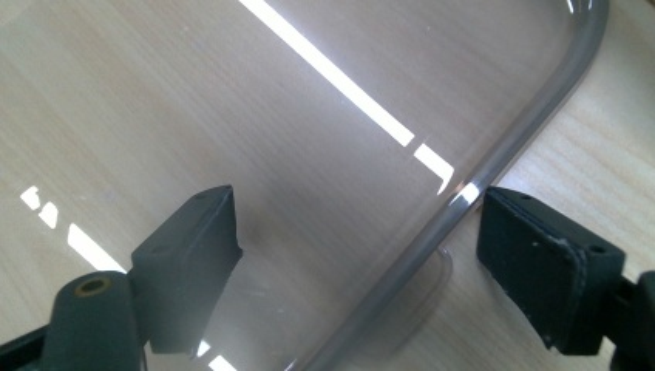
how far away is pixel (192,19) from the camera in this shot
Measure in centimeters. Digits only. 11.7
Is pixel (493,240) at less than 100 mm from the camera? yes
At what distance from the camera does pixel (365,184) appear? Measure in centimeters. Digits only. 10.9
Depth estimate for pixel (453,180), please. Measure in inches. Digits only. 4.2
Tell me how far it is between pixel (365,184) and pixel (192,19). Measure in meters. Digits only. 0.083
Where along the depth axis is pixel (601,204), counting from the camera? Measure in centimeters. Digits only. 10.2
